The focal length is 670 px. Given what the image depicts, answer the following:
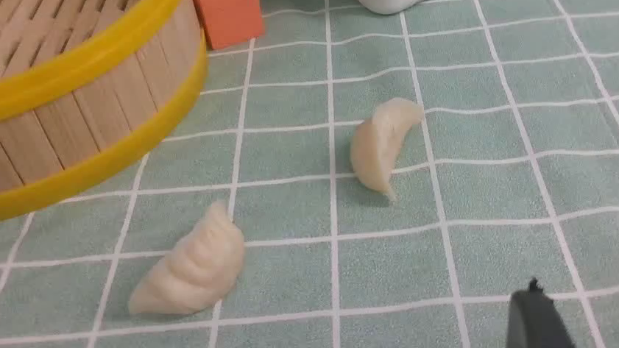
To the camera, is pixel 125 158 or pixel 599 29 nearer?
pixel 125 158

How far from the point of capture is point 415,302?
26.6 centimetres

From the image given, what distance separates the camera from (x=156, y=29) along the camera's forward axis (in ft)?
1.122

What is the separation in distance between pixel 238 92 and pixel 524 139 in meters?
0.163

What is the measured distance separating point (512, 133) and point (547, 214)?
0.189 ft

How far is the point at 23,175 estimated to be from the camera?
32.4cm

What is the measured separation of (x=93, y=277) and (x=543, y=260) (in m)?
0.195

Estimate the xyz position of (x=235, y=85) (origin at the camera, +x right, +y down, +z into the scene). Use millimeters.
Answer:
(-44, -52, 397)

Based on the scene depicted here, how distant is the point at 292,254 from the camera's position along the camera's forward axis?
0.965 ft

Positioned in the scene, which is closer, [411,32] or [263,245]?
[263,245]

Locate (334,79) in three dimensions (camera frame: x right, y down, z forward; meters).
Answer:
(0.015, -0.055, 0.388)

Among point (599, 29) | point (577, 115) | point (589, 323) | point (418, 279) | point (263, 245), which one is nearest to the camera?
point (589, 323)

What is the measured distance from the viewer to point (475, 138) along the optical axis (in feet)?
1.097

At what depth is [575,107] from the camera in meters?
0.342

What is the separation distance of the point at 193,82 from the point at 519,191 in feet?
0.629

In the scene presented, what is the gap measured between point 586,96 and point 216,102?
0.669 ft

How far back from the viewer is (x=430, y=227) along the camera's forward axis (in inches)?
11.60

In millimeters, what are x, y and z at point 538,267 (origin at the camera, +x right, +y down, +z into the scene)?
(94, 39, 271)

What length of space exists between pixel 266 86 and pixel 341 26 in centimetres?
7.4

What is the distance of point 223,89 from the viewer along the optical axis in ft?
1.298

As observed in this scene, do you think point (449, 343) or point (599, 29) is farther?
point (599, 29)

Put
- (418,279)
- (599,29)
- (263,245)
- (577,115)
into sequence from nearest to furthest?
(418,279) < (263,245) < (577,115) < (599,29)

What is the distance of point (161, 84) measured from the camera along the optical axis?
0.355 meters
